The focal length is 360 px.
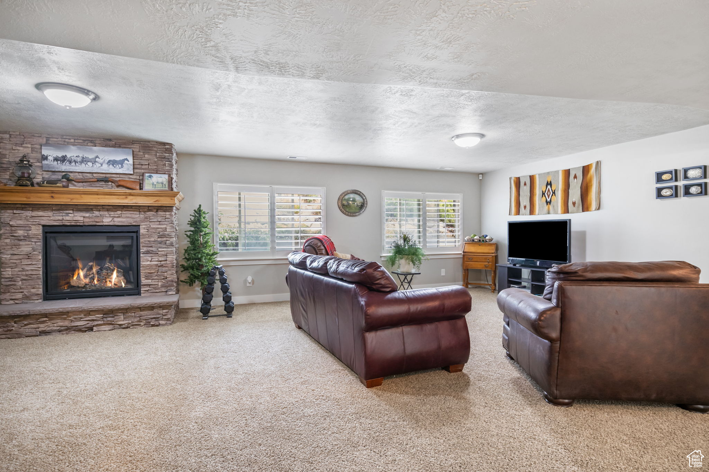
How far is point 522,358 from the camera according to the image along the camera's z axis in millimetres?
2705

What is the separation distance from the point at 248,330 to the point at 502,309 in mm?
2748

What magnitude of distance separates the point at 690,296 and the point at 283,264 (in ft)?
15.9

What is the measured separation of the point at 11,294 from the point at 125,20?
4.25 metres

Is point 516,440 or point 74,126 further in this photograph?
point 74,126

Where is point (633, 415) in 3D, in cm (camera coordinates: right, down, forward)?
(168, 108, 219)

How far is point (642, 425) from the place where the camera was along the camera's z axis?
207 cm

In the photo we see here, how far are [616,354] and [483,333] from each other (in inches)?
71.4

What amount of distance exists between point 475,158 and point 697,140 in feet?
8.45

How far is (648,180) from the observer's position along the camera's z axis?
4457 millimetres

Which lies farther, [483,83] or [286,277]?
[286,277]

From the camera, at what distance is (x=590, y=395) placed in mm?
2273

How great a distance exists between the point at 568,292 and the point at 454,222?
16.7 feet

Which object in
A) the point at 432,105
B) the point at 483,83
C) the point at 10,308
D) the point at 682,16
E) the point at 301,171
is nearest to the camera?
the point at 682,16

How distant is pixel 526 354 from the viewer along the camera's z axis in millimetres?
2609

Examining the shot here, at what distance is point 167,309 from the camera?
4402 mm

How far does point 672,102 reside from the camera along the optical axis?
8.68ft

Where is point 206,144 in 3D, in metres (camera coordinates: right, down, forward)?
(-1.96, -1.21, 4.79)

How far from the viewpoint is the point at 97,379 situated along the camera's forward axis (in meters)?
2.80

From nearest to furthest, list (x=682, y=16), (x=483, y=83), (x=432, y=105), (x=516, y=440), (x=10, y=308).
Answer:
(x=682, y=16) < (x=516, y=440) < (x=483, y=83) < (x=432, y=105) < (x=10, y=308)

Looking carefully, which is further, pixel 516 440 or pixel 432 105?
pixel 432 105

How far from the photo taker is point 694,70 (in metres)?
2.13

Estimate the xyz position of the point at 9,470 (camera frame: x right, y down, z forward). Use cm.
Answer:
(-163, 111, 172)
